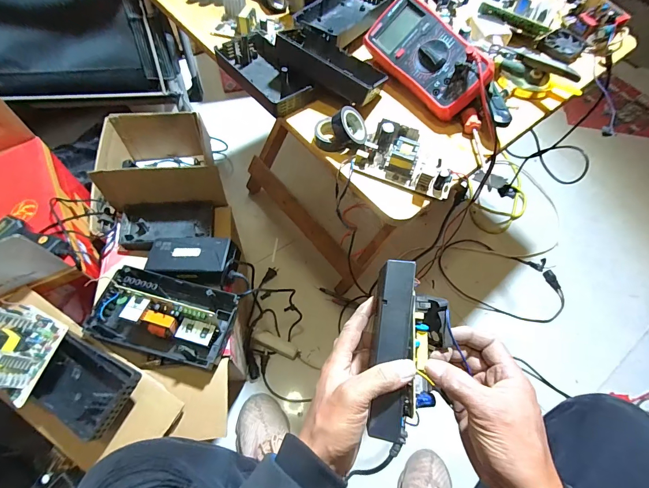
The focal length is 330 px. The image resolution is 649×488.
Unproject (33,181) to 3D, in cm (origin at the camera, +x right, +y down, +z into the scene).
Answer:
(-62.0, -13.2, 70.2)

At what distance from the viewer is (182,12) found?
55.4 cm

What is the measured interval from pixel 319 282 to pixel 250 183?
383 millimetres

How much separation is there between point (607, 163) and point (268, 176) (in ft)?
3.92

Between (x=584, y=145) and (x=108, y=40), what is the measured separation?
1502mm

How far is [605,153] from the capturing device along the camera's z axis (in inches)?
46.37

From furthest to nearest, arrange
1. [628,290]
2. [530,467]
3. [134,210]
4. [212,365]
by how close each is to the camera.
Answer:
[628,290], [134,210], [212,365], [530,467]

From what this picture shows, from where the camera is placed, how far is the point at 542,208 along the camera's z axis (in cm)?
108.8

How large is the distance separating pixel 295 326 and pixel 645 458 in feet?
2.22

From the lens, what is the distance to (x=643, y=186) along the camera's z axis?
1173 mm

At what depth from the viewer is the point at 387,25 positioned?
0.48 meters

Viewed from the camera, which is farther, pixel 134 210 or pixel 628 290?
pixel 628 290

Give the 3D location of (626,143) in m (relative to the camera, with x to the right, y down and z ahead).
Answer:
(1.108, -0.370, 1.209)

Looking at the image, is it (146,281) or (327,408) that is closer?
(327,408)

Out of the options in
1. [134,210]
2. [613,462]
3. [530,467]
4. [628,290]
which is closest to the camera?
[530,467]

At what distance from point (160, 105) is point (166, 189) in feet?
2.21

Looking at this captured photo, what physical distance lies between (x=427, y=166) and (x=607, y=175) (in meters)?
1.15

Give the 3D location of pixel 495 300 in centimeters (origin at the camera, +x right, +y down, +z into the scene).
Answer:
(48.4, 16.0, 93.3)

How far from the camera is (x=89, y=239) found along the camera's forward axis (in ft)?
2.45

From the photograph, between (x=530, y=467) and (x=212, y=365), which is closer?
(x=530, y=467)

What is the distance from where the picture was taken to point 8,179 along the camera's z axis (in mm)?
702

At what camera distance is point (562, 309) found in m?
0.93

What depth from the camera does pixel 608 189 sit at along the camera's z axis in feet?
3.73
